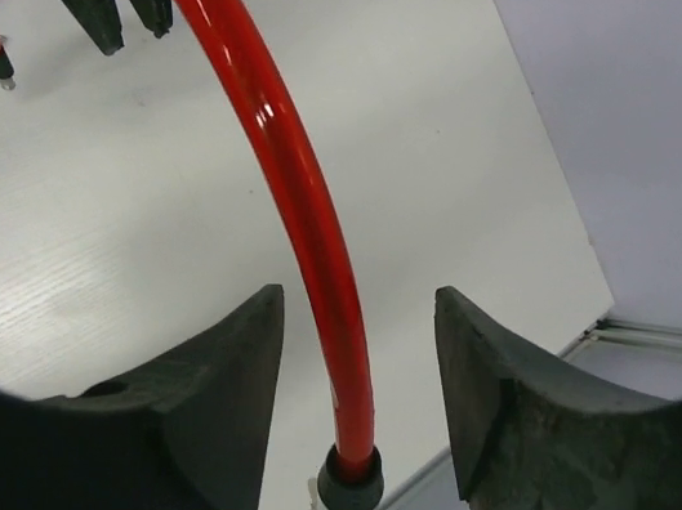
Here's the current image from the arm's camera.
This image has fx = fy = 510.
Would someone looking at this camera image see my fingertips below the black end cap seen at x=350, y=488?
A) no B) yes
A
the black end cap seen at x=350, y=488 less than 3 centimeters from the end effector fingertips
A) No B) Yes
A
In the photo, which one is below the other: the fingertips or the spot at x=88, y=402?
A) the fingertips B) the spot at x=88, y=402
B
